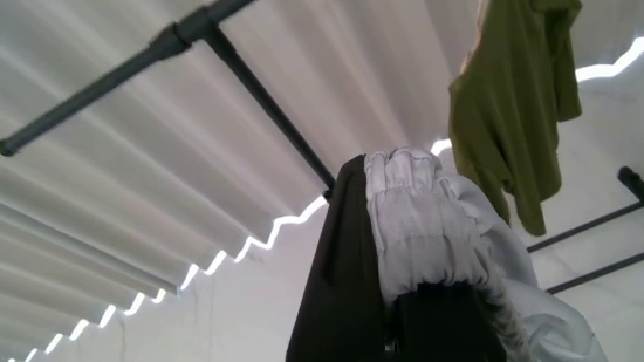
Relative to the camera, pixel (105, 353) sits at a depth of 1.823 m.
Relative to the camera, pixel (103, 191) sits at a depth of 1.394 m.
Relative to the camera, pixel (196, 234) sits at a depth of 1.648 m.
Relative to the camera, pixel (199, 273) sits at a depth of 1.827 m.
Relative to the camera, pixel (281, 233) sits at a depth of 1.718 m.
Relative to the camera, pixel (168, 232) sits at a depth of 1.604 m.
